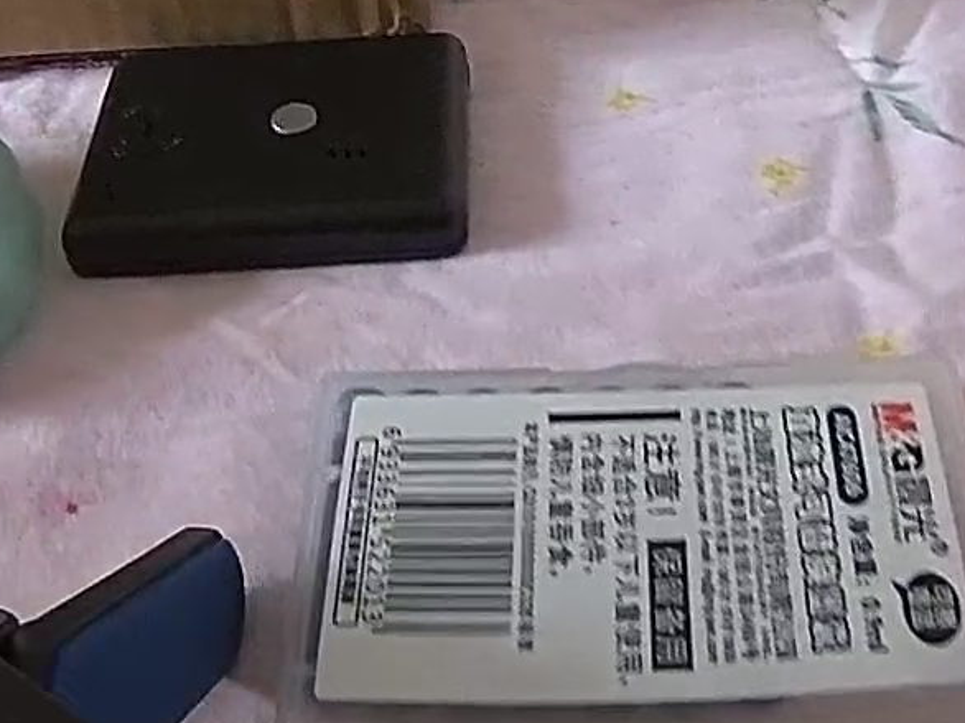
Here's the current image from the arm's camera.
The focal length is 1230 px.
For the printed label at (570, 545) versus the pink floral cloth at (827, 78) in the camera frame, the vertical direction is down.
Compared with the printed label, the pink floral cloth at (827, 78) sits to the right in the photo.
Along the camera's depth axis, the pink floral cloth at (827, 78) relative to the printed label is farther.
